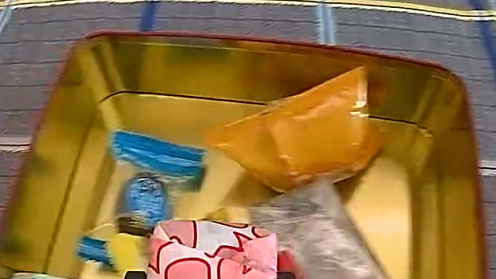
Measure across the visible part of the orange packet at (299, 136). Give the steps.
Actual size ≈ 3.7 cm
Opposite edges: (283, 98), (318, 180)
Apparent size = √((318 - 283)² + (180 - 98)²) = 89 px
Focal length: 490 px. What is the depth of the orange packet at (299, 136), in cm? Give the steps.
Depth = focal length · actual size / apparent size = 490 · 3.7 / 89 = 20.4 cm
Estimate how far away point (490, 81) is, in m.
0.244
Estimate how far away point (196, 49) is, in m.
0.212
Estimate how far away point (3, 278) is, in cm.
17.1
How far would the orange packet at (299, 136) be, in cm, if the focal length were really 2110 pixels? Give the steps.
Depth = focal length · actual size / apparent size = 2110 · 3.7 / 89 = 87.7 cm
